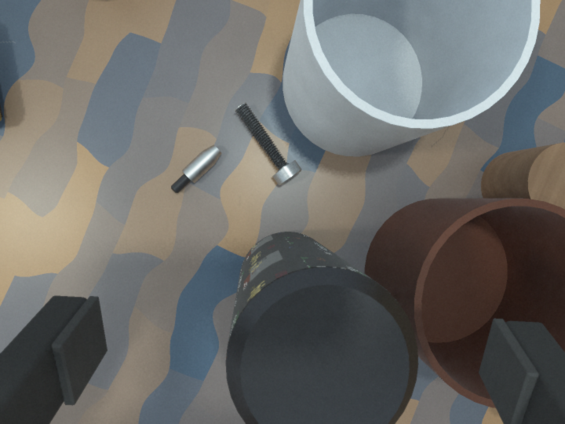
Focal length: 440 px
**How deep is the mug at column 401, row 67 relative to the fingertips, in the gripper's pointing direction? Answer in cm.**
17.0

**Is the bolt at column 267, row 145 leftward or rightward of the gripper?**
left

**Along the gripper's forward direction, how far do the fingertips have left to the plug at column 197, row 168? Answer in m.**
0.131

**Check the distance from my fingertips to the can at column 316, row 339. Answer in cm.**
0.7

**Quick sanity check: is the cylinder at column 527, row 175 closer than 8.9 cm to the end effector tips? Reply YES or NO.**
NO

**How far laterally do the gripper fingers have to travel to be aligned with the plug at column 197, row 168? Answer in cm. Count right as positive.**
-5.5

